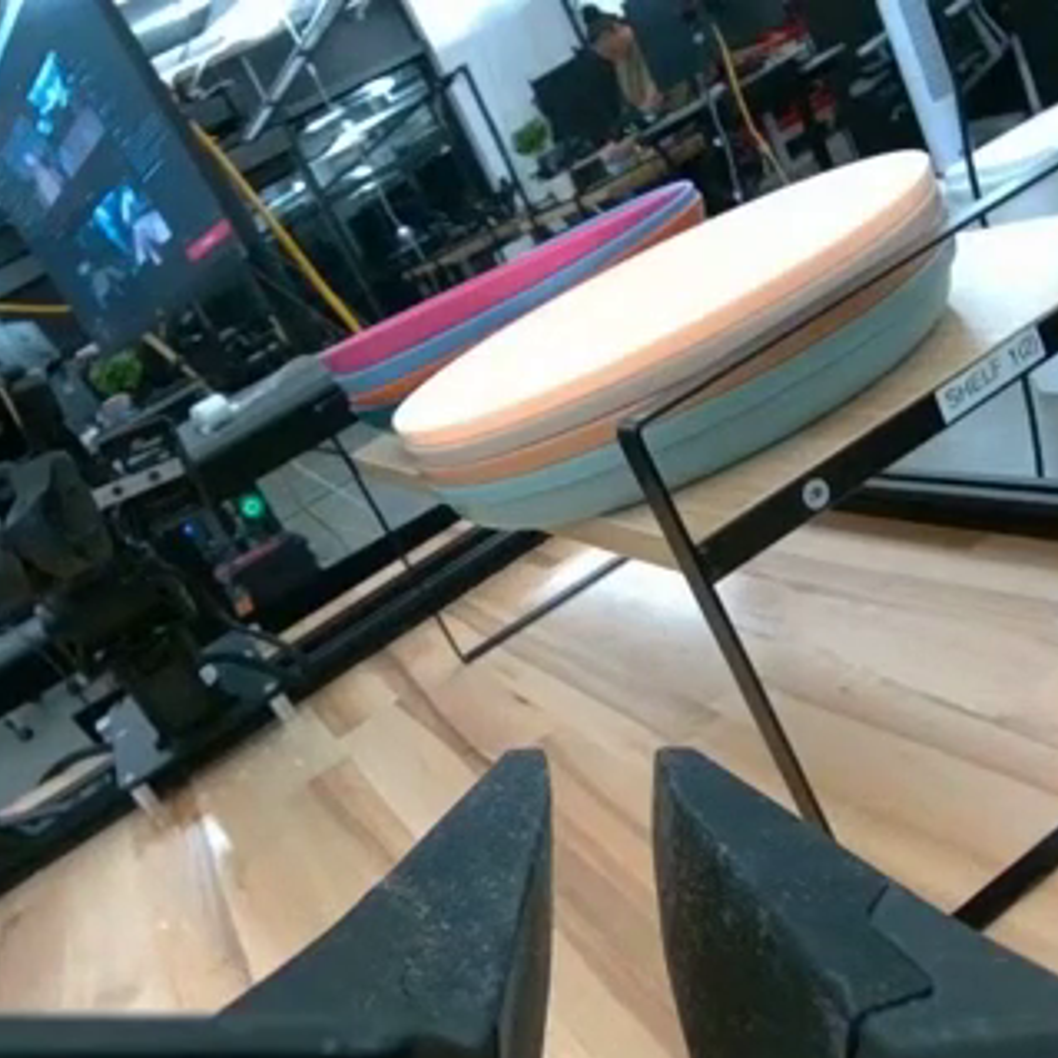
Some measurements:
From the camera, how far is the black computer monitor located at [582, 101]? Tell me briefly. Depth: 417.9 cm.
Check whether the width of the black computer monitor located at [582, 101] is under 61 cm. Yes.
